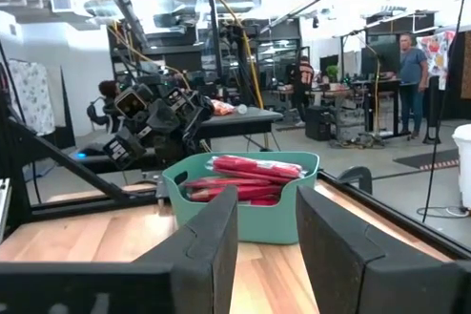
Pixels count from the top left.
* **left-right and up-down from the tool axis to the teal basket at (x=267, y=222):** 1.2 in right; 9.2 in down
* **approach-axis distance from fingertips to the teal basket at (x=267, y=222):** 12.7 in
